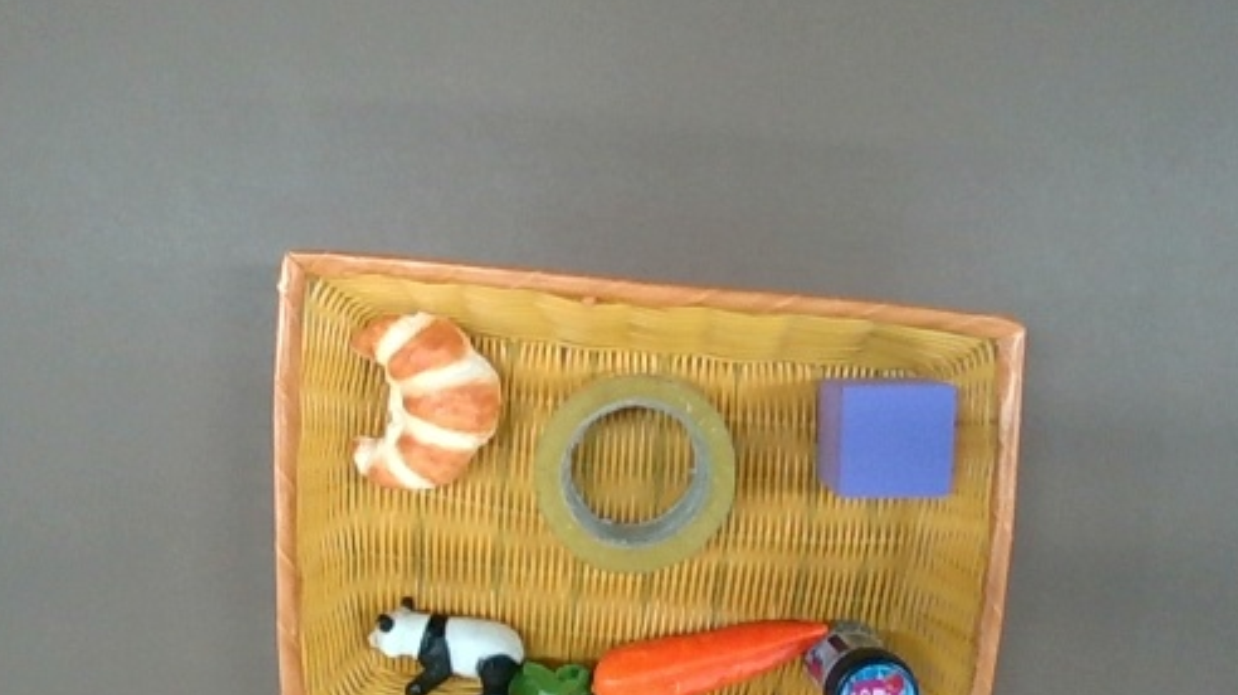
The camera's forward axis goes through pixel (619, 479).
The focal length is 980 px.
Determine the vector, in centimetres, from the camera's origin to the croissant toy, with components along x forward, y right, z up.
[53.1, -9.7, 5.3]

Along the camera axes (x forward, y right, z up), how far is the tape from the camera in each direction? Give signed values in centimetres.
[54.7, 1.6, -3.7]

